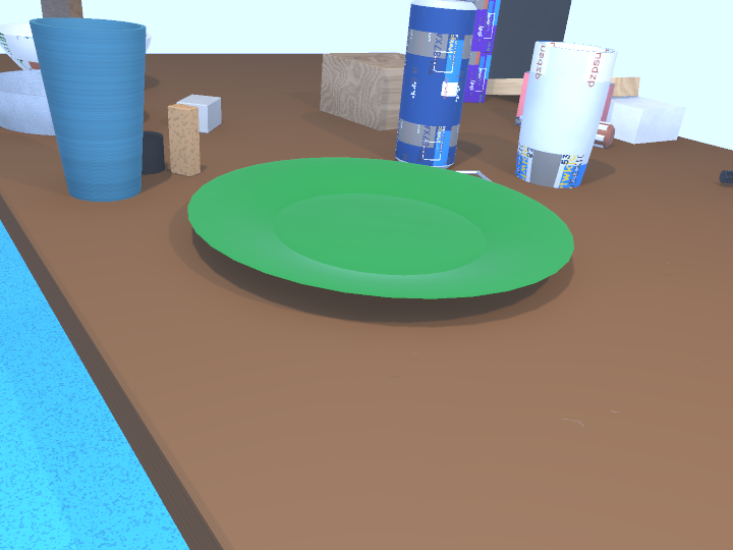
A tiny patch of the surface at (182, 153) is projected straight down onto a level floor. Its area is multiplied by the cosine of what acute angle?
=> ~90 degrees
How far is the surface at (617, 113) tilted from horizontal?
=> ~90 degrees
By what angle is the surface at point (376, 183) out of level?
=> ~18 degrees
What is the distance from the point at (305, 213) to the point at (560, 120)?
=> ~22.9 cm
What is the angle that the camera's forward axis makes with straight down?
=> ~64 degrees
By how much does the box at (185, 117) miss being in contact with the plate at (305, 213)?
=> ~4.6 cm
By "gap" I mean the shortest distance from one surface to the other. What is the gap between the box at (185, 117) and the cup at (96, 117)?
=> ~3.0 cm
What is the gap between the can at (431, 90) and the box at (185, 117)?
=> ~17.1 cm
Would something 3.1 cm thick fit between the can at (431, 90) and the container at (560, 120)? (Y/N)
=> Y
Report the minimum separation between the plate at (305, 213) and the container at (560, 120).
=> ~7.5 cm
